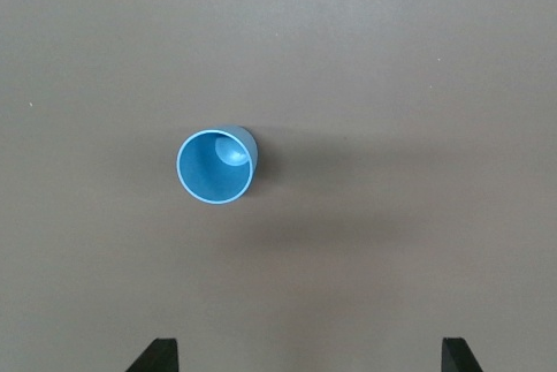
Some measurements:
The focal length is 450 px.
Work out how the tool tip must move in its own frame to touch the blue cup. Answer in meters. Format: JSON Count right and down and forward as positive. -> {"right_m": -0.140, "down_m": -0.052, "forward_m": 0.387}
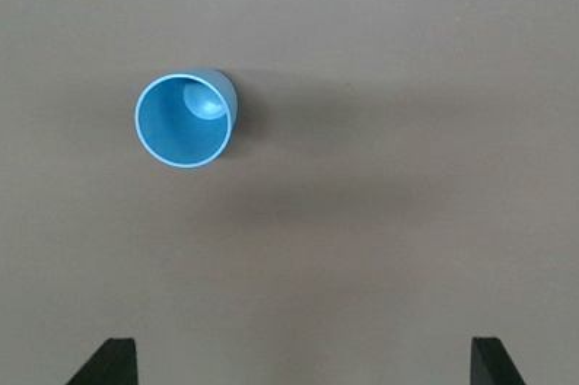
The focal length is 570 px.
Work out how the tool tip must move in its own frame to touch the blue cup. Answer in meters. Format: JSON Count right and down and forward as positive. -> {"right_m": -0.141, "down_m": -0.052, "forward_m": 0.387}
